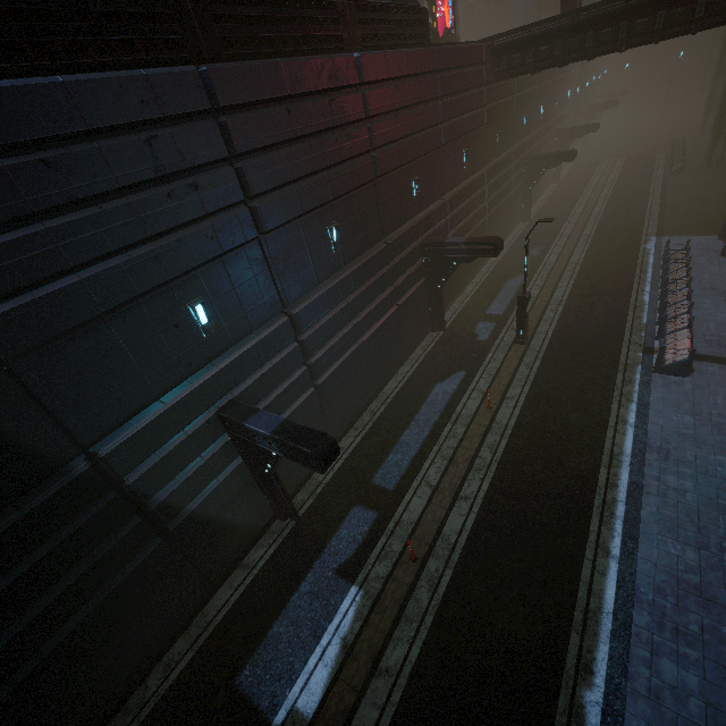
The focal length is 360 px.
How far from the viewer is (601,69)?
177 ft

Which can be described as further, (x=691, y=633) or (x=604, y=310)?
(x=604, y=310)

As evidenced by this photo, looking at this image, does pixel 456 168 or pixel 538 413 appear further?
pixel 456 168

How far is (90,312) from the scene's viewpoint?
269 inches

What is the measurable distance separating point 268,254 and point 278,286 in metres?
0.95

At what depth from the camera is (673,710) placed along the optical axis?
22.8 ft

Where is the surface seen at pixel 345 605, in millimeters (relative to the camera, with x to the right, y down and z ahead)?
(-467, 6427, 9633)

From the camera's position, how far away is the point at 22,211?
5.86 meters

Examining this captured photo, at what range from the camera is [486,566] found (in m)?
9.67

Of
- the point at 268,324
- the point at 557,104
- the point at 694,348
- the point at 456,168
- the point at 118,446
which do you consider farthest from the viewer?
the point at 557,104

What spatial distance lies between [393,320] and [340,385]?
13.3ft

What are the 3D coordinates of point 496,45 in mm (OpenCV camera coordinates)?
(7045, -16759, 19188)

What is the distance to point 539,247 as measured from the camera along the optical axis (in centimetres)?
2572

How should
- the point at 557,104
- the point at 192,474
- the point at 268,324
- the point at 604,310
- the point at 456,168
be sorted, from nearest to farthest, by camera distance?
1. the point at 192,474
2. the point at 268,324
3. the point at 604,310
4. the point at 456,168
5. the point at 557,104

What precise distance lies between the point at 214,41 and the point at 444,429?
43.0 feet

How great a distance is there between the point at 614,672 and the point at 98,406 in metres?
12.0

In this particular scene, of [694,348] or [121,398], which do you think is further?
[694,348]

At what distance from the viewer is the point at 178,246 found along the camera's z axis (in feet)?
26.1

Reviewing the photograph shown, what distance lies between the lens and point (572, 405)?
13508mm

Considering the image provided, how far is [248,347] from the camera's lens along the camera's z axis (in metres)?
9.98

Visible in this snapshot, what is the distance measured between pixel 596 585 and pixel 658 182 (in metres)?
37.2

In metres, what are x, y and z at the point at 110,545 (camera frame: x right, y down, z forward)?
(-5.50, 3.97, 7.91)

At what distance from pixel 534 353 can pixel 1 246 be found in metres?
17.2
